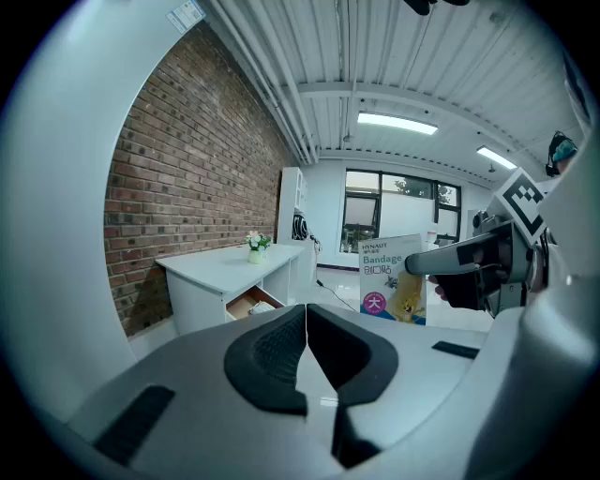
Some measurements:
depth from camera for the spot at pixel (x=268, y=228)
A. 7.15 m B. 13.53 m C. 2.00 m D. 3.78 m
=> C
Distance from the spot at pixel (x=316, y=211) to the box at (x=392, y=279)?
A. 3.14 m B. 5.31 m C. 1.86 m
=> A
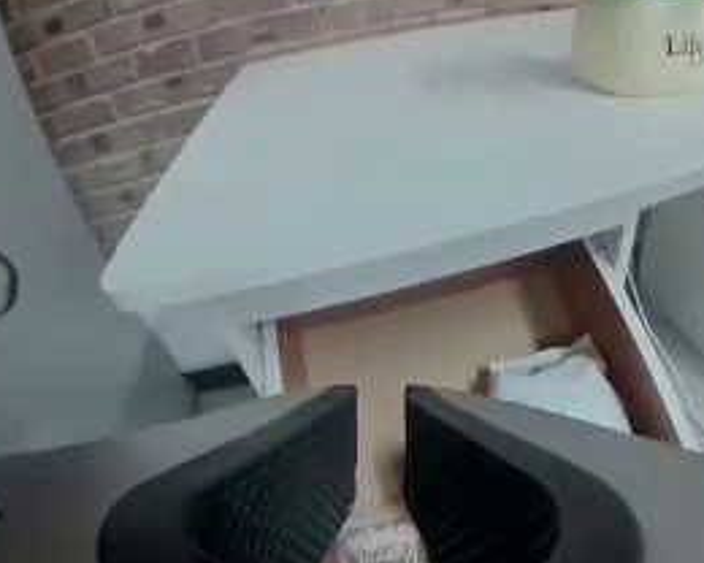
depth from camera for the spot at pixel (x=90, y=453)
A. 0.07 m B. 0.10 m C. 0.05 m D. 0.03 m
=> A
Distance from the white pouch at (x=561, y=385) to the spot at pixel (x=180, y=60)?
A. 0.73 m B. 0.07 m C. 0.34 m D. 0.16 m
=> A
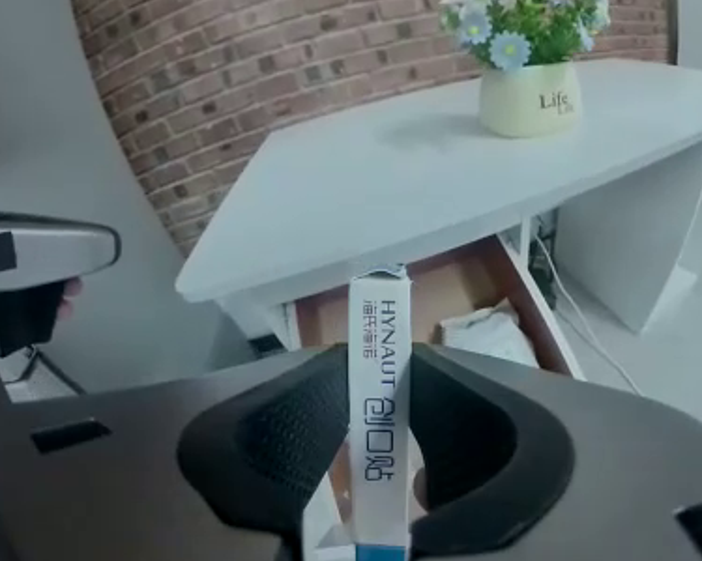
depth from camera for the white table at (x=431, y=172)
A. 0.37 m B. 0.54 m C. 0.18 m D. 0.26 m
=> D
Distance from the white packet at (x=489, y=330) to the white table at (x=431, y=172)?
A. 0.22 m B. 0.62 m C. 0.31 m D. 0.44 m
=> A
